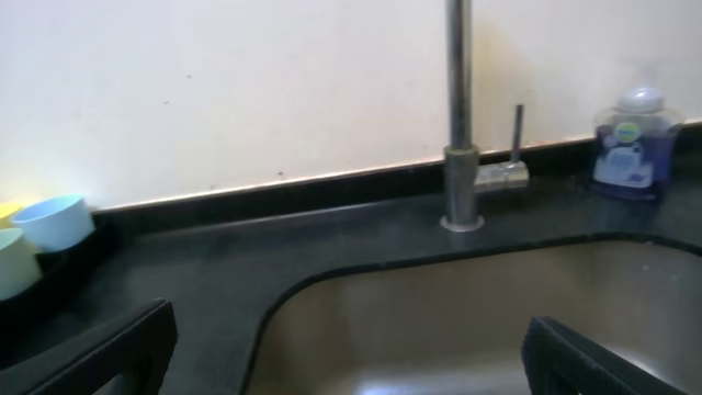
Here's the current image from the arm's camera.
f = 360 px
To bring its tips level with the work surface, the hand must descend 16.3 centimetres.
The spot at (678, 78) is 10.0 centimetres above the work surface.
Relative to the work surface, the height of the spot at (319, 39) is 21.2 centimetres.
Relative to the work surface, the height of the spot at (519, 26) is 19.0 centimetres.
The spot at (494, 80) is 13.2 centimetres above the work surface.
